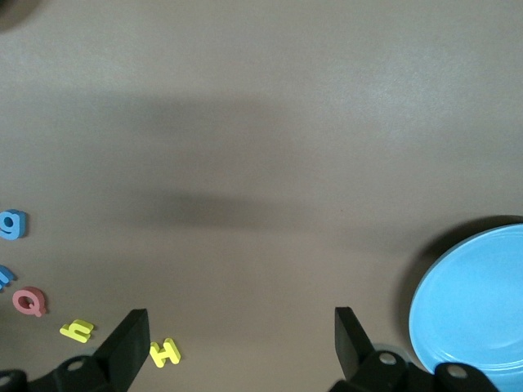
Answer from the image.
What about the blue plate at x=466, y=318, within 40 centimeters of the jaw tips? -> Yes
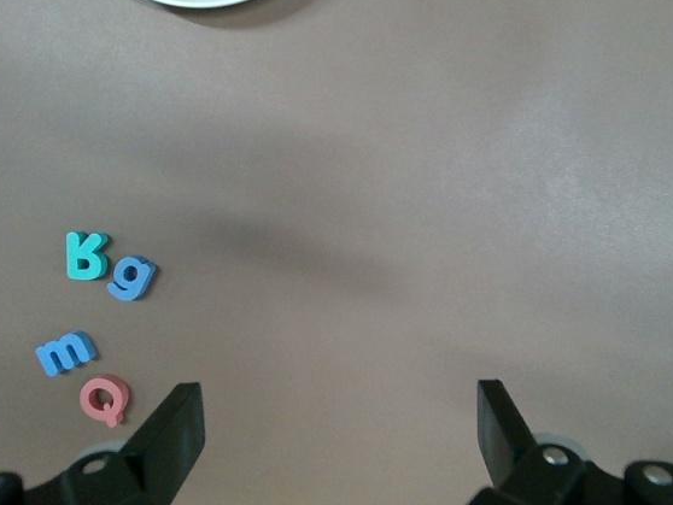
What about the blue letter at x=134, y=270, within 10 centimeters of the jaw tips? -> No
